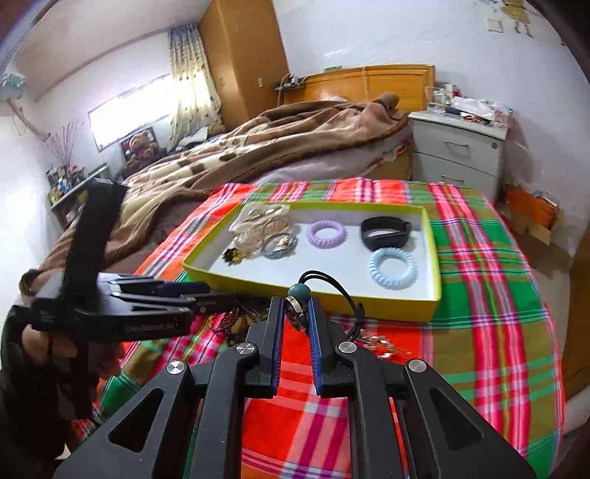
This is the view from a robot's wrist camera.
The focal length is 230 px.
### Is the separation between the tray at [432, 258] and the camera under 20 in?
yes

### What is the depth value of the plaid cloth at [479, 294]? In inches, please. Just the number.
6.7

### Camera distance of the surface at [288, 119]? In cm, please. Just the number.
122.1

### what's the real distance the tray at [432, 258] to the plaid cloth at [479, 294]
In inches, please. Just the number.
2.8

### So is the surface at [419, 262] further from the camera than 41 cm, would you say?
no

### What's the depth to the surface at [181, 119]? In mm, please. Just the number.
2005

